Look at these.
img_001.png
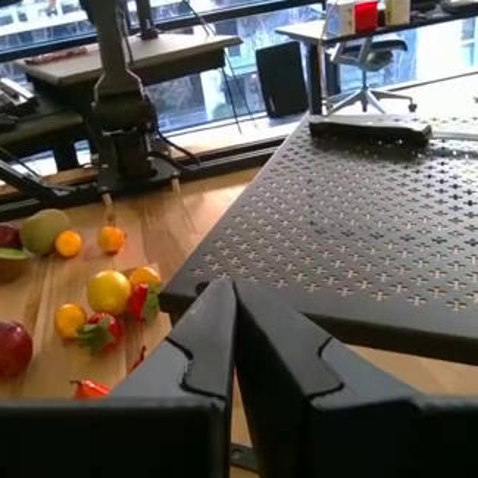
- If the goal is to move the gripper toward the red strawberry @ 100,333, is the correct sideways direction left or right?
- left
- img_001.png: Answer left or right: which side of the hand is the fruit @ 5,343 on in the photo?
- left
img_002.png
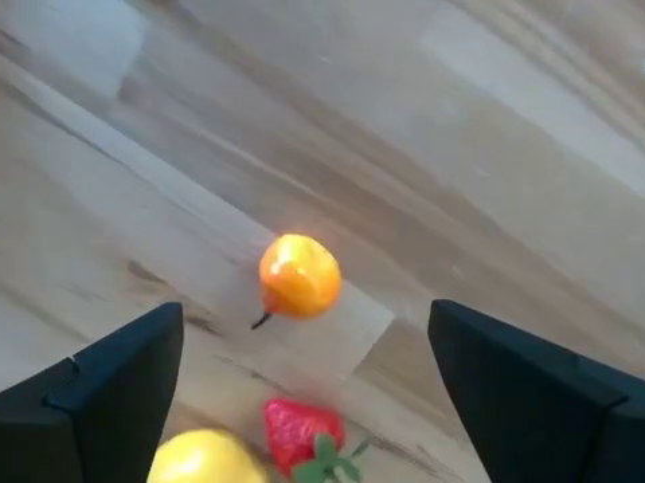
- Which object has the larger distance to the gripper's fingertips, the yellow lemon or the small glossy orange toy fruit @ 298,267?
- the yellow lemon
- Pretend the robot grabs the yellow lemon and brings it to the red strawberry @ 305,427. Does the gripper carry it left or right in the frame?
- right
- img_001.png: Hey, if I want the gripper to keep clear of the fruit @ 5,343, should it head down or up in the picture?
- up
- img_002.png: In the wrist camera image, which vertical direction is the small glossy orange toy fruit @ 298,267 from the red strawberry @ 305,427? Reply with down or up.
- up
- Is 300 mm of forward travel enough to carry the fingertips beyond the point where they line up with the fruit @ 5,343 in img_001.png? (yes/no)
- yes
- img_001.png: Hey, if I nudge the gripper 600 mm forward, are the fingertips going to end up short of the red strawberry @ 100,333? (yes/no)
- no
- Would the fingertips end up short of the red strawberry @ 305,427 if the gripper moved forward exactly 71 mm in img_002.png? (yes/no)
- no
